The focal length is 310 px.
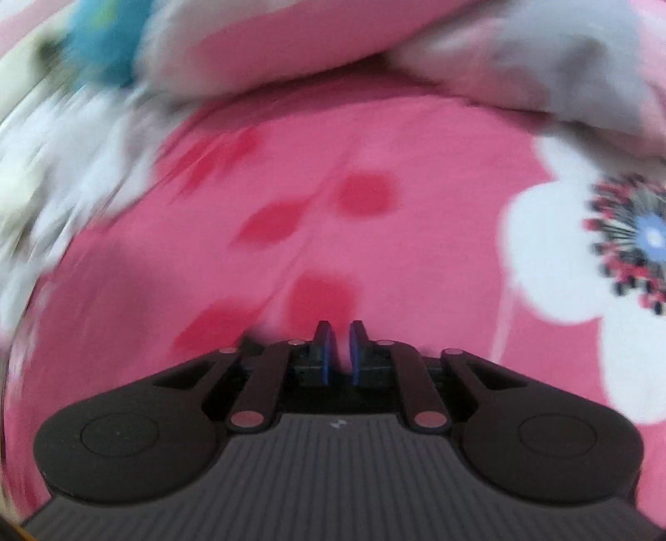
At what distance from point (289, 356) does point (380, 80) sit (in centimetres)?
30.6

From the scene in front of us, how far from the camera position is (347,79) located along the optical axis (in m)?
0.31

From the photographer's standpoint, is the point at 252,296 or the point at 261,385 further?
the point at 252,296

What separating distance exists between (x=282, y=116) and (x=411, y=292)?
0.24m

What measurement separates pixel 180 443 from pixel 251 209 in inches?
8.43

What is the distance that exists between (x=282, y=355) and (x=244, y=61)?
0.939 feet

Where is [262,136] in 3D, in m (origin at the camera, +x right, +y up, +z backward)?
(-0.075, 0.120, -0.298)

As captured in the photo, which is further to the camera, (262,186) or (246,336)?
(262,186)

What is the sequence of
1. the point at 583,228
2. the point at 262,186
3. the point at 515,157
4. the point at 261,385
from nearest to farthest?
1. the point at 261,385
2. the point at 583,228
3. the point at 515,157
4. the point at 262,186

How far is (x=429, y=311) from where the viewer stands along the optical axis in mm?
163

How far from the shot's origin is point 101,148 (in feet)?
1.04

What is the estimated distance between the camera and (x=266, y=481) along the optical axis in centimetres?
3.9

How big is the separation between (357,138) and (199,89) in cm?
20.7

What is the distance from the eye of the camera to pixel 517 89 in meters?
0.19

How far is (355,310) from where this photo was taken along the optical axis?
0.17 m

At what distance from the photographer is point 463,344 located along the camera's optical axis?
5.81 inches

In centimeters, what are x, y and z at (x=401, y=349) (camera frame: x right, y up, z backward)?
(2.0, -2.9, -9.1)

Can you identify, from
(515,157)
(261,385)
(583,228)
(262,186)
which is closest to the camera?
(261,385)

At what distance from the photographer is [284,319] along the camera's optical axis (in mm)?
182

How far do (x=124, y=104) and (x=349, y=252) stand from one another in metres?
0.44

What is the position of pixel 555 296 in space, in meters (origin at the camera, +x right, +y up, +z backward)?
(0.124, -0.024, -0.144)

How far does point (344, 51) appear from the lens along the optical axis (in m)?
0.25

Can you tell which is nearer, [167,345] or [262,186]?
[167,345]
